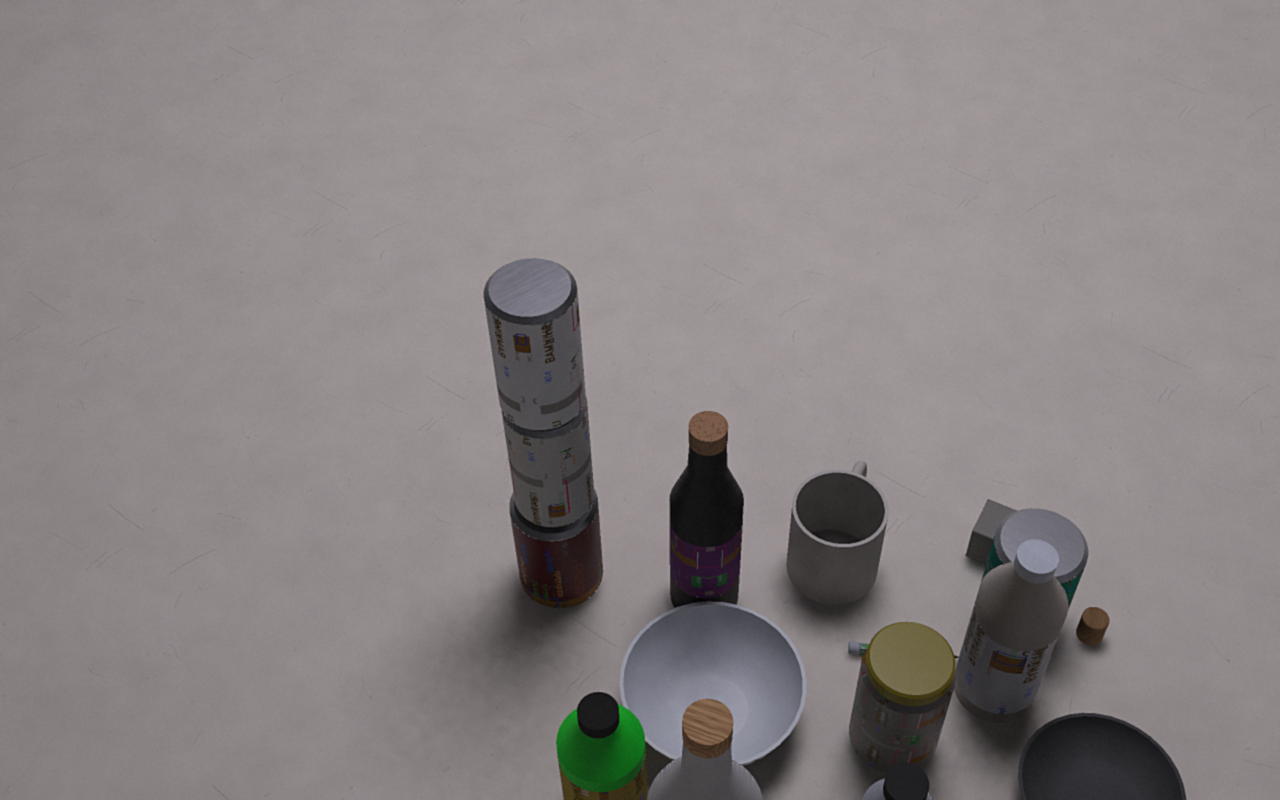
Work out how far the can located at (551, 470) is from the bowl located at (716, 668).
approximately 0.23 m
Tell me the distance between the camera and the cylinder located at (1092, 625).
approximately 1.18 m
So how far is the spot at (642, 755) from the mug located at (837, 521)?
approximately 0.33 m
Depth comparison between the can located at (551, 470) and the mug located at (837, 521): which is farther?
the mug
